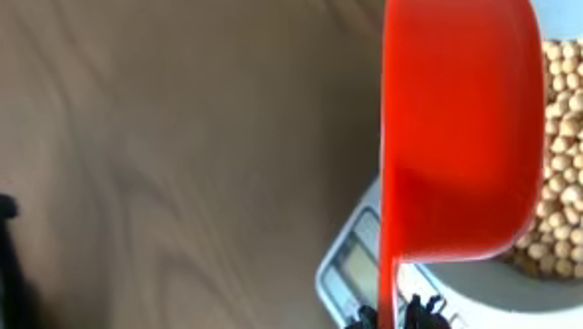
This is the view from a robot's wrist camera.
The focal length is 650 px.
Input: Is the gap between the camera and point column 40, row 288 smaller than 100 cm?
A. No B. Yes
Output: B. Yes
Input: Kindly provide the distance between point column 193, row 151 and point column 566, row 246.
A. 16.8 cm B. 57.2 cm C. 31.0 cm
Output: C. 31.0 cm
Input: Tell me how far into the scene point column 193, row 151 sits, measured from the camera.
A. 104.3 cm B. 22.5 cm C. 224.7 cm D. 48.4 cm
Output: D. 48.4 cm
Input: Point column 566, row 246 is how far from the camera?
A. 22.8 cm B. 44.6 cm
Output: A. 22.8 cm
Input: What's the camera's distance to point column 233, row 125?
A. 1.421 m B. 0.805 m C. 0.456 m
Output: C. 0.456 m
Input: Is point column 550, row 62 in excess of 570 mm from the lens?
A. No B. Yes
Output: A. No
